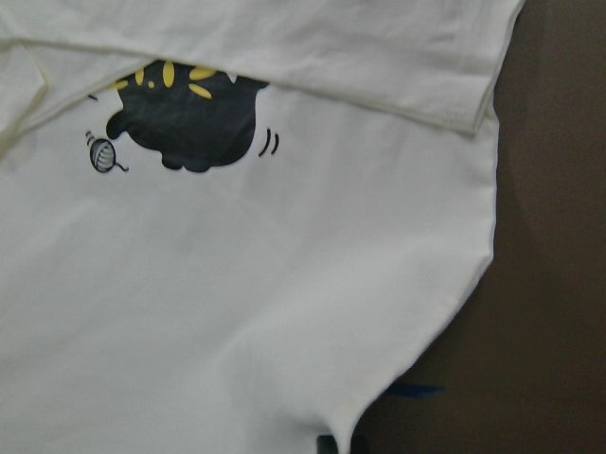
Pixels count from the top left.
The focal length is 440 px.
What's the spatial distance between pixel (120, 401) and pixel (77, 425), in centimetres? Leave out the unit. 4.1
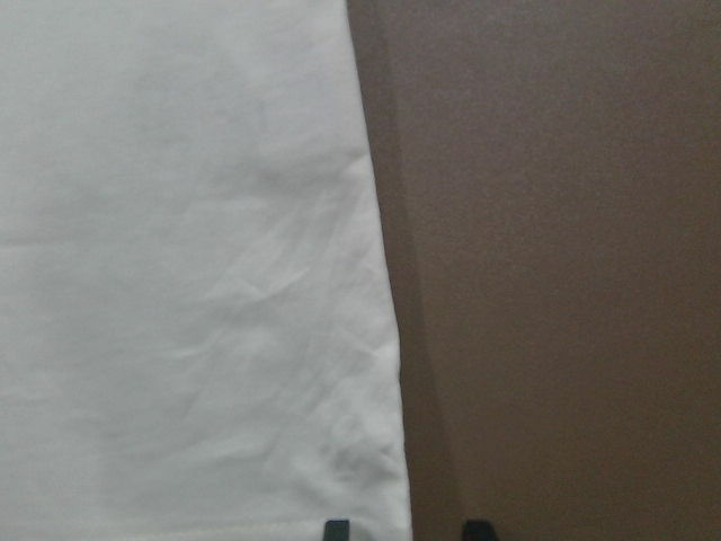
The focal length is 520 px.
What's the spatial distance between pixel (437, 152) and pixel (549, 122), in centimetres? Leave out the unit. 3.3
